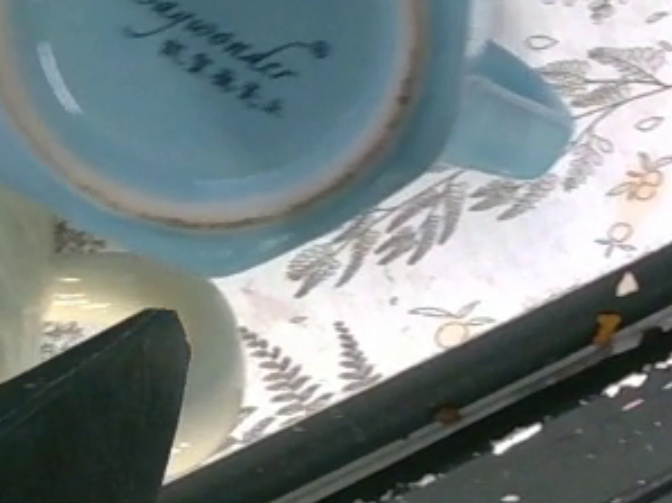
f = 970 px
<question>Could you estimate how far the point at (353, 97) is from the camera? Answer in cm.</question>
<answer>~11.0 centimeters.</answer>
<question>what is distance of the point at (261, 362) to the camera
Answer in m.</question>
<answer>~0.257 meters.</answer>
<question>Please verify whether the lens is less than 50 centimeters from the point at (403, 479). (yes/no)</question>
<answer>Yes.</answer>
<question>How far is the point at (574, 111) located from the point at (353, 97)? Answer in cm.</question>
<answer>~13.7 centimeters.</answer>
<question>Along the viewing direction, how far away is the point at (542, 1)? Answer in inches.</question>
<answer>~8.6 inches.</answer>
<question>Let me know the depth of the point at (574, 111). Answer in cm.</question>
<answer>~23.4 centimeters.</answer>
